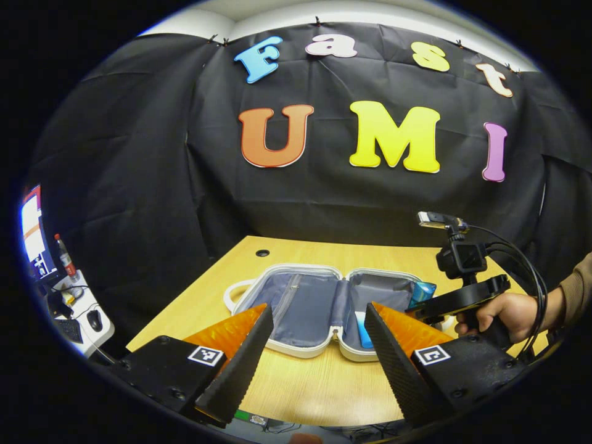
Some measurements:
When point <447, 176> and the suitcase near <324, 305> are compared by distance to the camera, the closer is the suitcase near <324, 305>.
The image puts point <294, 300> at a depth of thirty-eight centimetres.
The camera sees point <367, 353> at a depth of twenty-three centimetres.
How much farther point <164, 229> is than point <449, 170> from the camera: twelve centimetres.
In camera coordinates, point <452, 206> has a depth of fifty-seven centimetres.
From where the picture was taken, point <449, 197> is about fifty-six centimetres away.
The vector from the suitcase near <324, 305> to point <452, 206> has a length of sixty-four centimetres.
